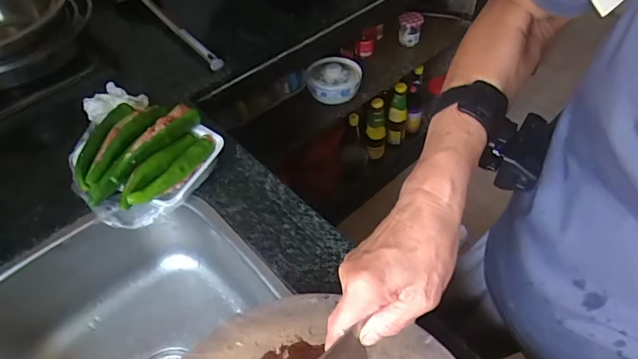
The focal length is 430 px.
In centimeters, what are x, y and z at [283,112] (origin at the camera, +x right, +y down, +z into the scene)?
(-9.6, -18.2, 116.1)

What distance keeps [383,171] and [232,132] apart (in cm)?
61.3

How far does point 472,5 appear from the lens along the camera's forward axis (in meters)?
1.291

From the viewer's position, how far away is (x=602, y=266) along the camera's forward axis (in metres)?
0.320

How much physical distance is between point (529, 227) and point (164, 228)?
18.92 inches

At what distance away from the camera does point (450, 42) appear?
1.349 metres

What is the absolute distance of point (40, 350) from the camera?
58.1 centimetres

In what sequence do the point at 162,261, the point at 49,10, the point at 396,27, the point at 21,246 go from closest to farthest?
the point at 21,246 < the point at 162,261 < the point at 49,10 < the point at 396,27

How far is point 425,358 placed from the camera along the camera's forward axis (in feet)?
1.258

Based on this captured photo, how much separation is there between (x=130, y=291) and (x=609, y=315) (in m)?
0.599

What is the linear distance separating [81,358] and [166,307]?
125 mm

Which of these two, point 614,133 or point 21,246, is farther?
point 21,246

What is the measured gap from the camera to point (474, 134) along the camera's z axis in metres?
0.324

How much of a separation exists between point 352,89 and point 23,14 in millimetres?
731

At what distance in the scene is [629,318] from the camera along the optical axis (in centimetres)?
30.5

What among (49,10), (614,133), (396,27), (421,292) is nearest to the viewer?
(614,133)

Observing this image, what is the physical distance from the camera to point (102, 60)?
778 mm

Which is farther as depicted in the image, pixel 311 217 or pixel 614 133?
pixel 311 217

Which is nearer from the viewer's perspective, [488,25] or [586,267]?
[586,267]

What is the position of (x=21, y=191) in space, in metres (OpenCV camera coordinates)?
(-0.418, 0.017, 0.598)

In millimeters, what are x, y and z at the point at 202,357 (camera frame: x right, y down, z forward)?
(-108, 165, 395)

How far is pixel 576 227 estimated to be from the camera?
1.086ft

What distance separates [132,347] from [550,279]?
1.777 ft
